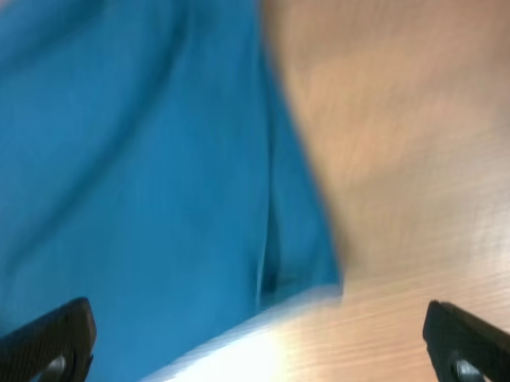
* **gap fingertips the blue cloth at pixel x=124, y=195:** 0.280 m
